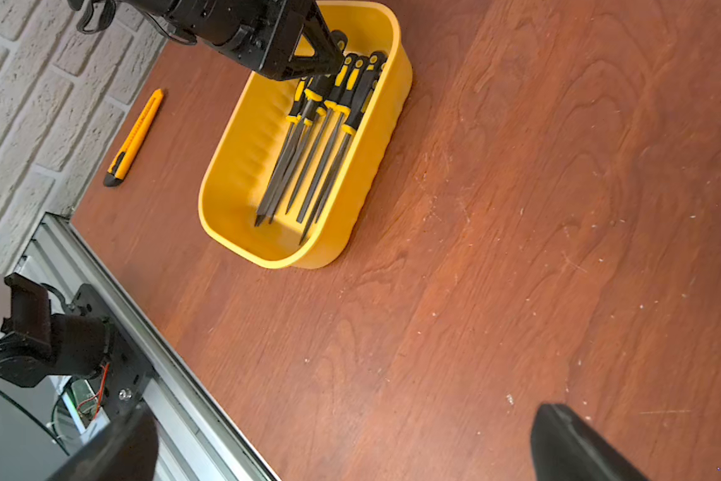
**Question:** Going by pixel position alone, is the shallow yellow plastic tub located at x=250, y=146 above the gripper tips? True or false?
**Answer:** True.

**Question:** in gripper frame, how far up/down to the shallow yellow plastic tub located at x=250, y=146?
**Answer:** Down by 0.079 m.

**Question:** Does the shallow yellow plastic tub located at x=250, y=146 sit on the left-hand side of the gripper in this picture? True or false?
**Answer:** True.

